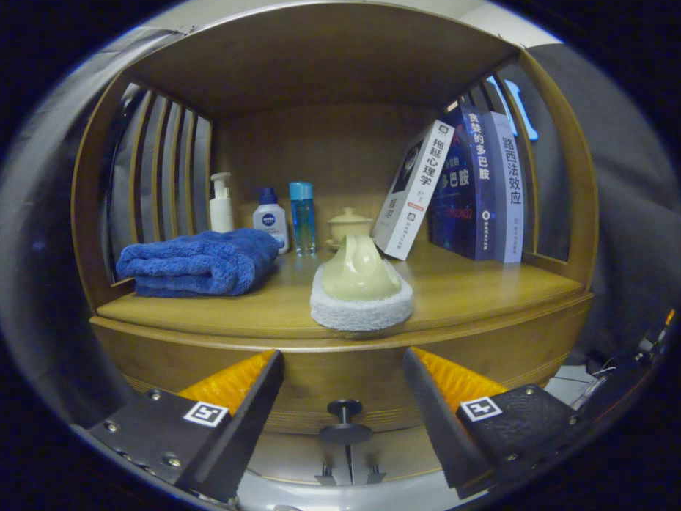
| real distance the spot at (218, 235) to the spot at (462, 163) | 36.9 centimetres |
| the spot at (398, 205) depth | 35.0 centimetres |
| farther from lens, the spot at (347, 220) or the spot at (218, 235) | the spot at (347, 220) |
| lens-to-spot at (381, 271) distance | 15.8 centimetres |
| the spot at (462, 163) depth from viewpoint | 29.9 centimetres |
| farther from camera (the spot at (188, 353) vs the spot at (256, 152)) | the spot at (256, 152) |
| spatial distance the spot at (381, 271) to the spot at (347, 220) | 23.8 centimetres |
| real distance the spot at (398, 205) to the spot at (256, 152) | 34.0 centimetres |
